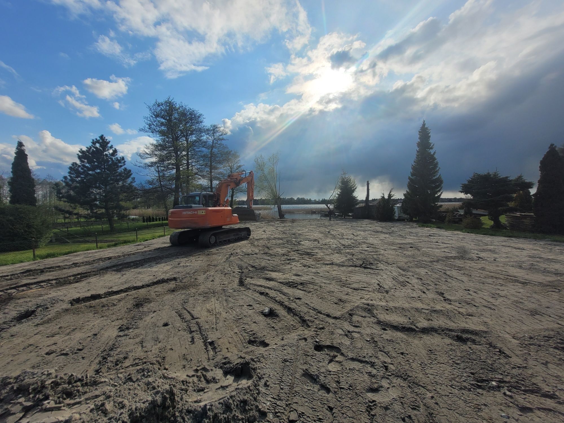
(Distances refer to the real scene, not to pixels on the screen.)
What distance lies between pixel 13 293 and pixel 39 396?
5.00 metres

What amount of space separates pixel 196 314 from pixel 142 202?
27.8 m

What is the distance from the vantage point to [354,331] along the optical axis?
10.5 ft

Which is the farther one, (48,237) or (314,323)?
(48,237)

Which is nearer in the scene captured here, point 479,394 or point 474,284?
point 479,394

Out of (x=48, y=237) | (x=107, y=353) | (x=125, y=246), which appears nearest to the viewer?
(x=107, y=353)

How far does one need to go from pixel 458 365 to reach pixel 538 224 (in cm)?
1801

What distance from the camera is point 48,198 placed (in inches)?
1575

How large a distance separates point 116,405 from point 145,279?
14.2 ft

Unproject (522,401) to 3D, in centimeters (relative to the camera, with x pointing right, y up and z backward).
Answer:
(226, -178, -209)

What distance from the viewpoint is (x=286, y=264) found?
6.87 meters

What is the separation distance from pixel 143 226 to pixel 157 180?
22.8 feet

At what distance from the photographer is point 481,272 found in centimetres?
590

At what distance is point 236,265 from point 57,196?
101 ft

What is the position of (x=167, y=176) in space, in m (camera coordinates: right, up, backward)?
(-12.95, 3.90, -25.12)

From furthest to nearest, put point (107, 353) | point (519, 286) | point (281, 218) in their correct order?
1. point (281, 218)
2. point (519, 286)
3. point (107, 353)

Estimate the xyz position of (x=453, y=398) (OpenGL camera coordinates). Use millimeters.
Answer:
(1639, -1785, -2127)

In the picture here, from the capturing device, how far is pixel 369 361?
2.61 m

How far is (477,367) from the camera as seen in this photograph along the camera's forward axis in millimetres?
2498

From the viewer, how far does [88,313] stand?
4.07 m

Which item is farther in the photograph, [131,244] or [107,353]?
[131,244]

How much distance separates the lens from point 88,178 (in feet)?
84.0

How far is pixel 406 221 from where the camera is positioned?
25.0m
